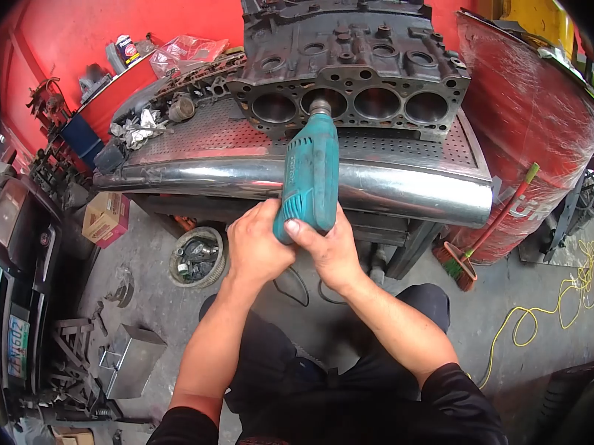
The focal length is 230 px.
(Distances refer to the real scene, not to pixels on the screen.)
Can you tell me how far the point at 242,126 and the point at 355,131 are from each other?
26.2 centimetres

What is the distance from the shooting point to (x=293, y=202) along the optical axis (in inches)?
10.22

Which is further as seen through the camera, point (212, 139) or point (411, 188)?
point (212, 139)

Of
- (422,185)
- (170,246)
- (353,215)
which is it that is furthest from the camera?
(170,246)

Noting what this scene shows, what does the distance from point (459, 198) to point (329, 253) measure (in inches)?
9.60

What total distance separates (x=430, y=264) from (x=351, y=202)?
686mm

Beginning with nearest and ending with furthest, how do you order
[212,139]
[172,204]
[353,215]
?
1. [212,139]
2. [353,215]
3. [172,204]

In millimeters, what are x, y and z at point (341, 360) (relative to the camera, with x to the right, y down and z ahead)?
(173, 535, 756)

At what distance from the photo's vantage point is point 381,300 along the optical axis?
0.895 ft

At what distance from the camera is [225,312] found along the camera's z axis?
276mm

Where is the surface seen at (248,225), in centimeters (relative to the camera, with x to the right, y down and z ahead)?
(-6.0, 0.3, 27.6)

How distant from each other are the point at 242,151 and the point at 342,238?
262 millimetres

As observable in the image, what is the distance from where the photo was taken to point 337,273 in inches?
10.43

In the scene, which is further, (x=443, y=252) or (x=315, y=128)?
(x=443, y=252)

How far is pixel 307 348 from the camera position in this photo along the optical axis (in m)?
0.79

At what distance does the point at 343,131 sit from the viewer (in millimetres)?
409

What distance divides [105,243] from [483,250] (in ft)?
7.33

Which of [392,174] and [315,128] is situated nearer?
[315,128]

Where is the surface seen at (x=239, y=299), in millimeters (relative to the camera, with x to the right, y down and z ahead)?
(-75, 100, 282)

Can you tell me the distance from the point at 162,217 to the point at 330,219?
1.03m

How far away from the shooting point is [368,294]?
272mm

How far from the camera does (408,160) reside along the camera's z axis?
325 millimetres

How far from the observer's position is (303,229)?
0.812 feet
